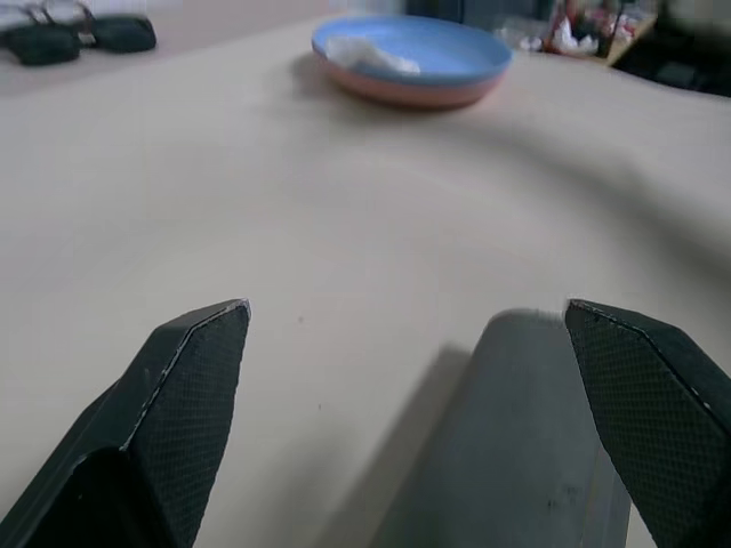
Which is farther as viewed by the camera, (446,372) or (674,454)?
(446,372)

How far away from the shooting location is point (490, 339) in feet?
0.561

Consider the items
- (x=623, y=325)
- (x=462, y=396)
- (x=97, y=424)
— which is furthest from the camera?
(x=462, y=396)

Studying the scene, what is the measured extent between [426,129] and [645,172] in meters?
0.178

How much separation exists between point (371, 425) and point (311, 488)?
0.110 ft

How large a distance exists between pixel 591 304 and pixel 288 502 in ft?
0.384

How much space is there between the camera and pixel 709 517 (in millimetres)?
60

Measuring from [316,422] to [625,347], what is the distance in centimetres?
12.6

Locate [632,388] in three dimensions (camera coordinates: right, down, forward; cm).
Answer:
(4.5, 2.0, 7.6)

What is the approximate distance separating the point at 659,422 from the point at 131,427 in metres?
0.076

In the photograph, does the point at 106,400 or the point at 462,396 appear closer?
the point at 106,400

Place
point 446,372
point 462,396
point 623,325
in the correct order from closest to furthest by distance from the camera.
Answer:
point 623,325, point 462,396, point 446,372

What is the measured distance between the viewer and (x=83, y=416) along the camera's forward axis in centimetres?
6.1

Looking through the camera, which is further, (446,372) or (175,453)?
(446,372)

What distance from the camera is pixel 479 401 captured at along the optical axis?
0.492 feet

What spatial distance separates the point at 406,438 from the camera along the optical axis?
0.573ft

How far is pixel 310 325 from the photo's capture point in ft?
0.698

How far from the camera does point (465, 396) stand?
0.152 m

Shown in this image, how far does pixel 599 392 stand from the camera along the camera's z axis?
0.088 metres

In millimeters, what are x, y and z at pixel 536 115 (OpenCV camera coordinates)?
(160, -148, 421)

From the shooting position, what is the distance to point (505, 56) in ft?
1.440

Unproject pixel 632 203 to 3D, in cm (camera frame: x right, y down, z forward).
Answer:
(19.0, -5.0, 31.9)

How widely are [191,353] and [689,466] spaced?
7.5 centimetres
